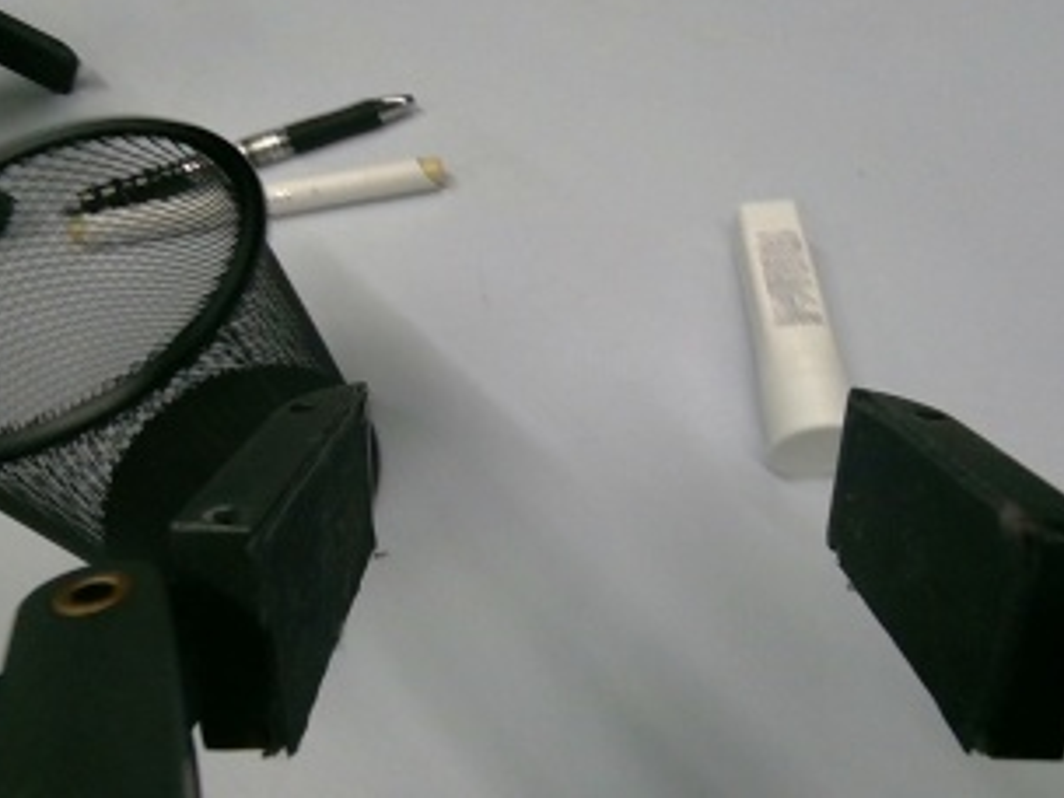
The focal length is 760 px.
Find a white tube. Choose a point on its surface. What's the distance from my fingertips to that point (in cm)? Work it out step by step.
Where the fingertips would meet: at (587, 422), depth ≈ 11.2 cm
White tube: at (799, 365), depth ≈ 20.4 cm
Ahead = object depth − fingertip depth = 20.4 − 11.2 = 9.2 cm
Right of the fingertips ≈ 6.4 cm
Down from the fingertips ≈ -1.0 cm
Distance = √(ahead² + right² + down²) = √(9.2² + 6.4² + (-1.0)²) = 11.3 cm
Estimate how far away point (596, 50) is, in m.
0.334
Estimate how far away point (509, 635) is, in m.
0.197
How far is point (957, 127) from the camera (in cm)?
28.2
